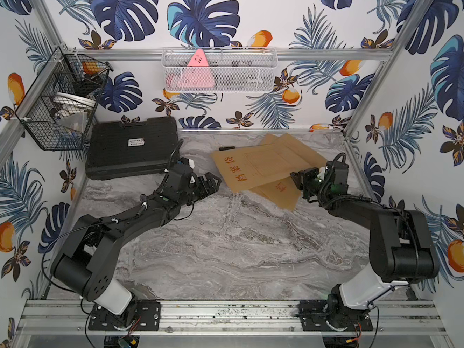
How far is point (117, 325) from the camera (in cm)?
69.3
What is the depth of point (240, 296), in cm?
80.2
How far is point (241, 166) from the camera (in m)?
1.023
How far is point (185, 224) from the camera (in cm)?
94.7
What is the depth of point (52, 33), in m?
0.874
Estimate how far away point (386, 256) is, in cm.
47.5
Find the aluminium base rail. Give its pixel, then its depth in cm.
(180, 318), 77.0 cm
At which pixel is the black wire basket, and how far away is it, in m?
(53, 112), 0.858 m
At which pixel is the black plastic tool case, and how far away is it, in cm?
(113, 147), 114.5 cm
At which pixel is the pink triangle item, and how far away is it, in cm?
(198, 74), 90.7 cm
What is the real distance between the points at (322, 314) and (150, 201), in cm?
59.5
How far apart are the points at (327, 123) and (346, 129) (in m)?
0.091
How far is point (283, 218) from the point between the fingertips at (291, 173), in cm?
17.0
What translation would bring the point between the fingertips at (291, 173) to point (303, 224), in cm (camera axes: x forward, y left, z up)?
-2.1, -3.6, -18.3
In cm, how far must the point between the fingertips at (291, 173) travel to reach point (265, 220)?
19.9
